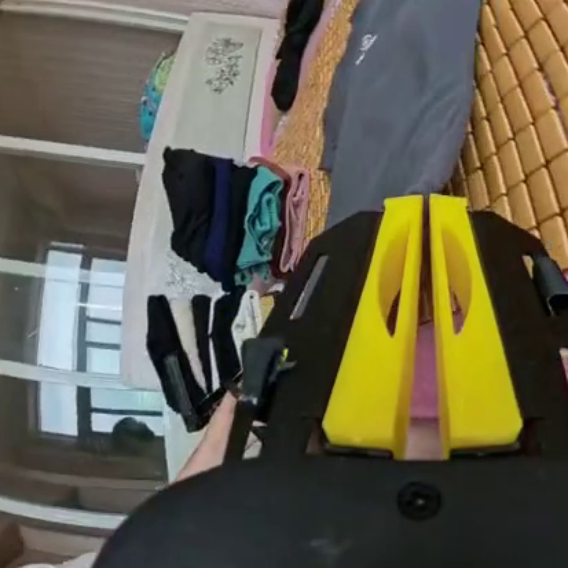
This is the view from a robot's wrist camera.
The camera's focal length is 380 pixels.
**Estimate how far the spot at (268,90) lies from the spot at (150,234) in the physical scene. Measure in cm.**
My estimate is 82.6 cm.

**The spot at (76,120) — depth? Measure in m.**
Maybe 2.555 m.

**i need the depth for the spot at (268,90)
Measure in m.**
Roughly 1.652 m.

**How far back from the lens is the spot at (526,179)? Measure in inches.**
Its depth is about 9.0 in.

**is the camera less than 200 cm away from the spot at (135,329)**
yes

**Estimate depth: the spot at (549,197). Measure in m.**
Close to 0.208 m.

